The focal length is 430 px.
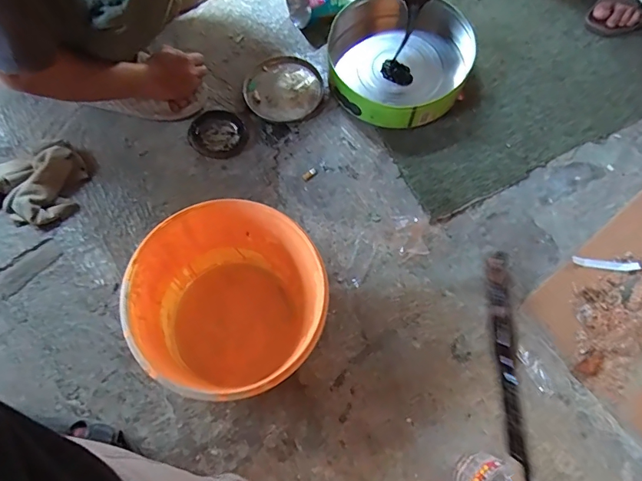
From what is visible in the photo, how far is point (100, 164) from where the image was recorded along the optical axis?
70.9 cm

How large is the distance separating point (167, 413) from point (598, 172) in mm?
794

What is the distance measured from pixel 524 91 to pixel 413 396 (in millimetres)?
587

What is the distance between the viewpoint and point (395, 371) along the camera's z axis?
613mm

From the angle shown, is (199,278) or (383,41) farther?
(383,41)

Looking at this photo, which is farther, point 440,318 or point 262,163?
point 262,163

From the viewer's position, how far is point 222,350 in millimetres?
613

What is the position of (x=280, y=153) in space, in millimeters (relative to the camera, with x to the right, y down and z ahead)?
(-73, -159, 773)

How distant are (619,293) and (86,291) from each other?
0.81 m

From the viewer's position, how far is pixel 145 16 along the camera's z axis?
19.04 inches

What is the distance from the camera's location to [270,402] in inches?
24.49

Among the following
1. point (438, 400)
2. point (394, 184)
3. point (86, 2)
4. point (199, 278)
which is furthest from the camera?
point (394, 184)

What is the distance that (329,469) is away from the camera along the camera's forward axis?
0.58 meters

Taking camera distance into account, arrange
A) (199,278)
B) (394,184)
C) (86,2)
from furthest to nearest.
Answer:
(394,184) → (199,278) → (86,2)

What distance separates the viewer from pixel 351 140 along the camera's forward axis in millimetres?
777

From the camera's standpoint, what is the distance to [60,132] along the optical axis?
0.72m

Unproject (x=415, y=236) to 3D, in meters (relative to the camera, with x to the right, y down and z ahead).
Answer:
(0.156, -0.007, 0.704)

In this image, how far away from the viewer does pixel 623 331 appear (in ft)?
2.11

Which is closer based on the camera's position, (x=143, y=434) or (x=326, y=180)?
(x=143, y=434)

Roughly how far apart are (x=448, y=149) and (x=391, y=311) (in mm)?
314

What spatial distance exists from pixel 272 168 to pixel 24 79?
380 millimetres

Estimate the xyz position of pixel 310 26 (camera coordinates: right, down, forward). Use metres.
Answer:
(-0.020, -0.423, 0.833)

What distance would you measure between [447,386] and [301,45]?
67.8 cm
